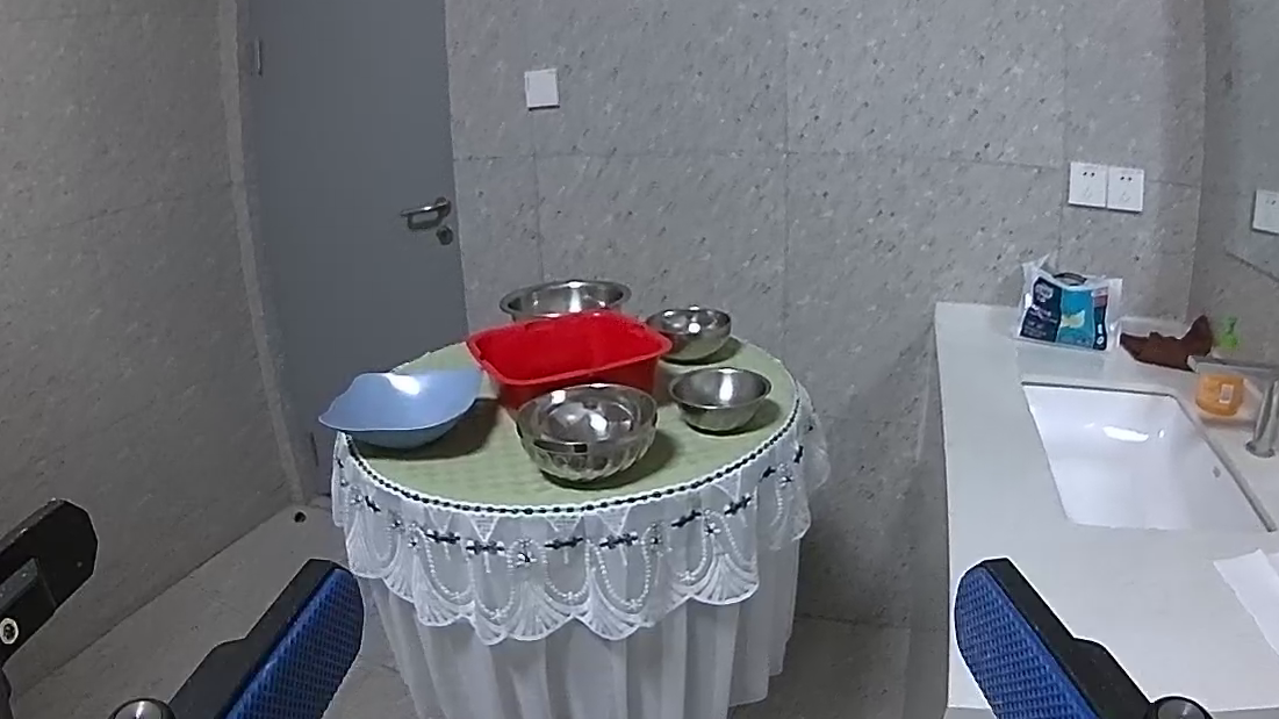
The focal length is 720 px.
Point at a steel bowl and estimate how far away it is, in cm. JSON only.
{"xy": [595, 446], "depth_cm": 64.4}
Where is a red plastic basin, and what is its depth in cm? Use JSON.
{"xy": [537, 357], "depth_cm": 93.2}
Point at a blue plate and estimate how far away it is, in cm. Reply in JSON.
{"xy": [394, 409], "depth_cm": 79.8}
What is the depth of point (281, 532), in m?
2.108
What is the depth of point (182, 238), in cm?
175.3
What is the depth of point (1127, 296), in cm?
126.4
